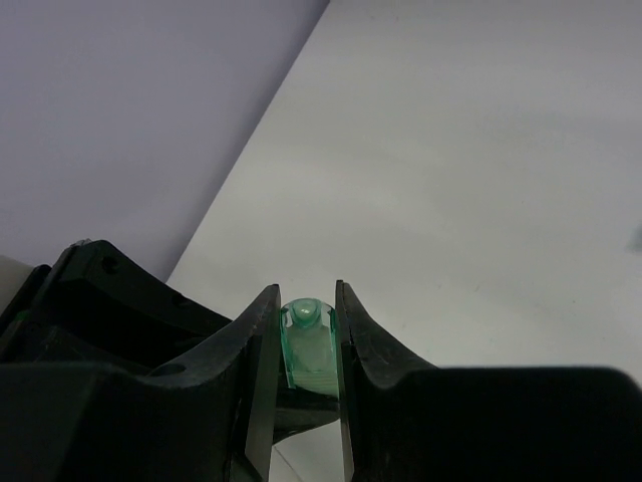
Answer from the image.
<question>How far off is pixel (89, 82) from whoever took this picture, in centimetres?</question>
<answer>53.8</answer>
<question>Quick sanity check: pixel (327, 265) more than 80 cm out from the camera? Yes or no?</question>
<answer>No</answer>
<question>What's the camera depth reading for pixel (18, 217), in centimetres?</question>
<answer>54.3</answer>
<question>Pixel (620, 296) closer than pixel (127, 197)? Yes or no?</question>
<answer>Yes</answer>
